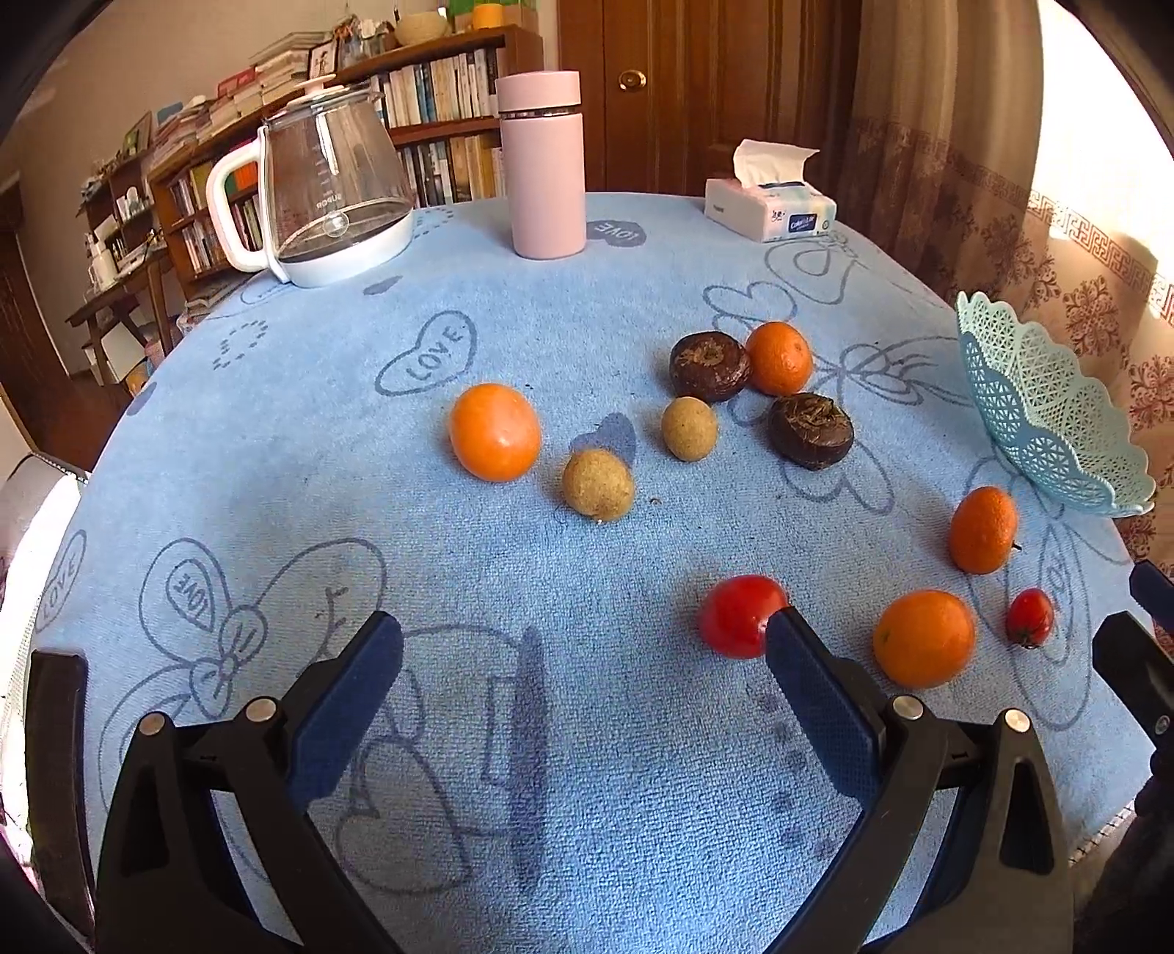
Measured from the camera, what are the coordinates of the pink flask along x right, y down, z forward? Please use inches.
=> -1.2, -9.4, 10.9
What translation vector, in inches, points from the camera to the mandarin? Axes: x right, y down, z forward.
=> 3.9, -2.5, 8.0
